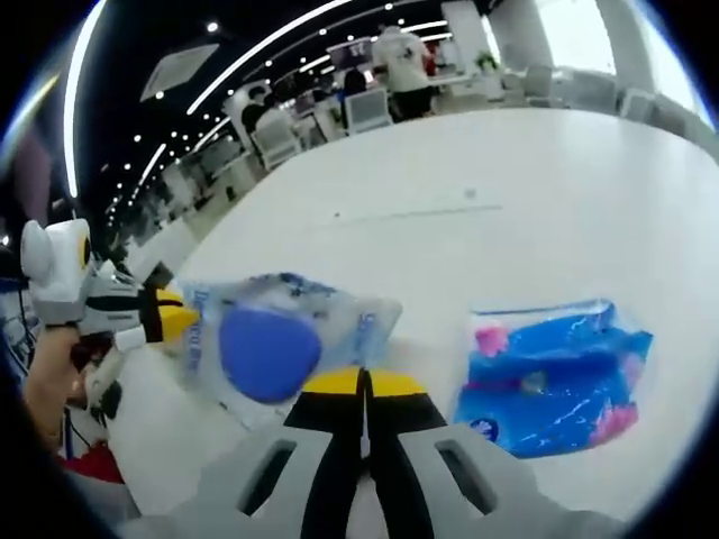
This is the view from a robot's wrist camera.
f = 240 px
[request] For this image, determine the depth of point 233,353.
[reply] 17.4 centimetres
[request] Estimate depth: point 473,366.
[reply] 9.6 centimetres
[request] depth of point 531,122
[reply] 41.3 centimetres
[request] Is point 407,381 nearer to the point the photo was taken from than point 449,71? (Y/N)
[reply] Y
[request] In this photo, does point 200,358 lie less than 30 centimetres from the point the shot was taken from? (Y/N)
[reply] Y
